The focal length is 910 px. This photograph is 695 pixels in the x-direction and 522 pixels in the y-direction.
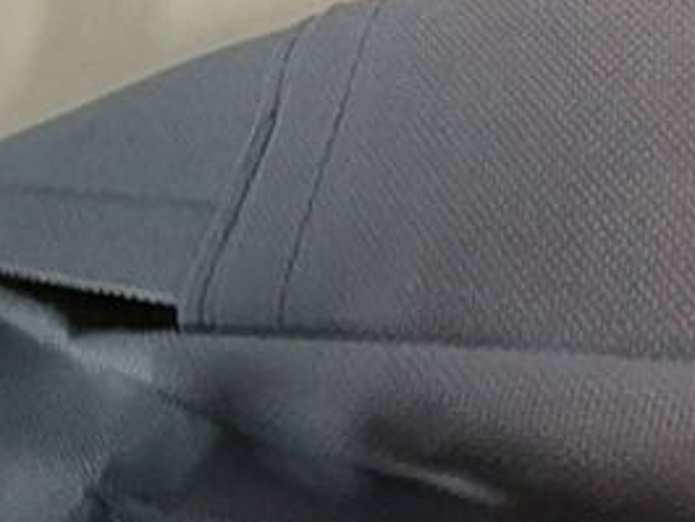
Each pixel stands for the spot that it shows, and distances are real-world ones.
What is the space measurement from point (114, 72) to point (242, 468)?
0.156 metres

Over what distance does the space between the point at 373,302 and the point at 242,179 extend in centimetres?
2.7

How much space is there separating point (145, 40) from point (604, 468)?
0.187 m

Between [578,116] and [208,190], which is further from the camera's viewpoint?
[208,190]

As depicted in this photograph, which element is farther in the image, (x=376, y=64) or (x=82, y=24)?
(x=82, y=24)

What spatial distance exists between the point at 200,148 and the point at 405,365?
1.84 inches

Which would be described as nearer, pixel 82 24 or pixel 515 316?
pixel 515 316

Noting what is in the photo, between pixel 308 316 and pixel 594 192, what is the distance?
0.126ft

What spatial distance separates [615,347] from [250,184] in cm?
5.4

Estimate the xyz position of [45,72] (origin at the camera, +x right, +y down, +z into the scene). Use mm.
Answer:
(-91, -58, 261)

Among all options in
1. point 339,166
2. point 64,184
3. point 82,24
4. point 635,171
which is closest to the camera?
point 635,171

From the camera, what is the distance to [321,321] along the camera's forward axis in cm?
11.2

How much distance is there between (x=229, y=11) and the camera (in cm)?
21.9

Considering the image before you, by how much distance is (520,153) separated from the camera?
0.339ft

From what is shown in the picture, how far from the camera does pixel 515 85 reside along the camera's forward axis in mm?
106

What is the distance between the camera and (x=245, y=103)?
0.418 feet

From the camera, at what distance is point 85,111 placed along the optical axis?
145 millimetres

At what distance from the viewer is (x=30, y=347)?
0.148 m

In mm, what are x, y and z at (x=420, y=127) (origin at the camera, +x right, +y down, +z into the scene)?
(9, -16, 111)

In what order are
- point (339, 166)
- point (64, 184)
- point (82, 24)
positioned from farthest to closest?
point (82, 24) > point (64, 184) > point (339, 166)

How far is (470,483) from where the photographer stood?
10.0 centimetres

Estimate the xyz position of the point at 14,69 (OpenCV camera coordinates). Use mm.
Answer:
(-105, -62, 270)

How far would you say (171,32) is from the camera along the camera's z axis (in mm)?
231
